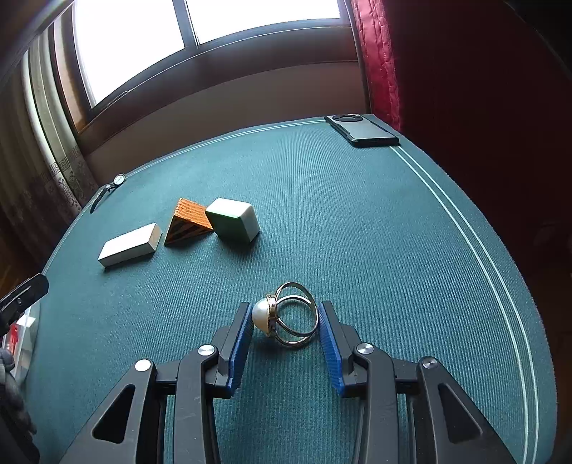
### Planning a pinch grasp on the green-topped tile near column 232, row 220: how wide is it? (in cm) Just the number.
4.6

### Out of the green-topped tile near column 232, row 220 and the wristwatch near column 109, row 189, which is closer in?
green-topped tile

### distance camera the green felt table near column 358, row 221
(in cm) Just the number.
17.7

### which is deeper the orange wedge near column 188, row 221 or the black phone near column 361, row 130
black phone

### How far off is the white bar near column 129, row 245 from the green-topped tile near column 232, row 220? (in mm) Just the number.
130

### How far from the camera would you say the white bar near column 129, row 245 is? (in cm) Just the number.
19.0

